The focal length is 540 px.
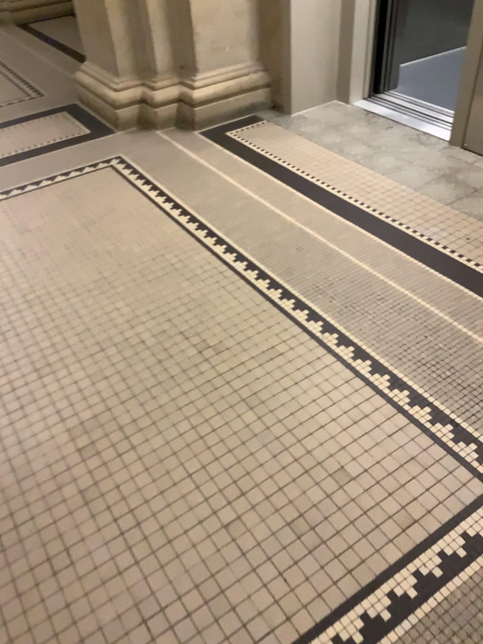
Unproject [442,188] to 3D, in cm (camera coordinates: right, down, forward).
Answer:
(97, -61, 258)

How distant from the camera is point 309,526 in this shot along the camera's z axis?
1.33m

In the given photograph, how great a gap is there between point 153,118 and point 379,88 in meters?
1.70

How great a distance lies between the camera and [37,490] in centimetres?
145

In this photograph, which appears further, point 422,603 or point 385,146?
point 385,146

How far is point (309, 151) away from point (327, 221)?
0.78 m

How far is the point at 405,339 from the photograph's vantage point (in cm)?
181

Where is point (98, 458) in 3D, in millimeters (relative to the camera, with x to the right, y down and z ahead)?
(-402, 404, 1525)

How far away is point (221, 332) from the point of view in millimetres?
1903

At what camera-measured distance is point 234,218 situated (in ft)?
8.14

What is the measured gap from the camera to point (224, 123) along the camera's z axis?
133 inches

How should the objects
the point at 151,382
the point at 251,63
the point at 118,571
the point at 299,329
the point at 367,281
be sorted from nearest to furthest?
1. the point at 118,571
2. the point at 151,382
3. the point at 299,329
4. the point at 367,281
5. the point at 251,63

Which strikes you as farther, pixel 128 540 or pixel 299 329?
pixel 299 329

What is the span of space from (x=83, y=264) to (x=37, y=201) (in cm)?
71

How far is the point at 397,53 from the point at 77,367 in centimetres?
353

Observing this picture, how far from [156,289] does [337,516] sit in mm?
1132

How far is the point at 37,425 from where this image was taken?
1633 mm

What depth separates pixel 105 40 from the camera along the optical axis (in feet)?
10.6

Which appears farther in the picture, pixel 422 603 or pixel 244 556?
pixel 244 556

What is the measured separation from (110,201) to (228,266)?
871 mm

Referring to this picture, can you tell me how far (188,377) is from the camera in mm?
1747

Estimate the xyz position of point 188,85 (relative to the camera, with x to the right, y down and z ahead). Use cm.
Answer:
(-31, -139, 327)

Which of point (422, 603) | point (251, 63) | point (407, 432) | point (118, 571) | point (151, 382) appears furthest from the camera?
point (251, 63)
